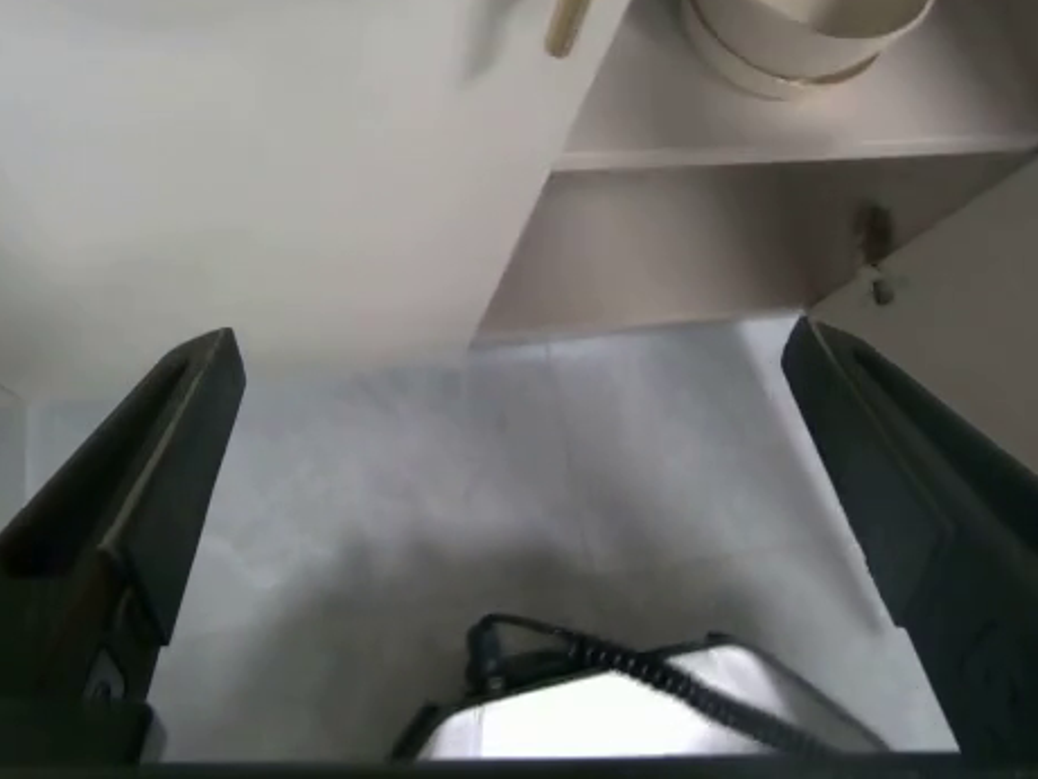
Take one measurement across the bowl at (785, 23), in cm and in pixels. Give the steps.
Real size ≈ 12.1 cm
Edges: (705, 23), (919, 23)
Apparent size = 919 − 705 = 214 px
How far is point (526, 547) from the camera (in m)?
0.781
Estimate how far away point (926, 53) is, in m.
0.517
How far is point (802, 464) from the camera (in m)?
0.855
